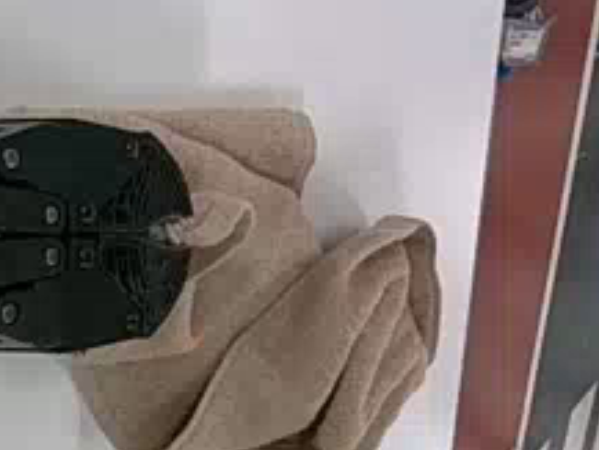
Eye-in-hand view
Input: Depth reading at the spot at <523, 155>?
[A] 97.3 inches [B] 49.0 inches
Output: [A]
Input: what depth is the spot at <357, 92> at
[A] 35.2 inches [B] 16.5 inches
Output: [B]
Input: How much distance separates the camera from the spot at <244, 219>?
[A] 20.6 inches [B] 48.2 inches [C] 31.5 inches [D] 13.5 inches
Output: [D]
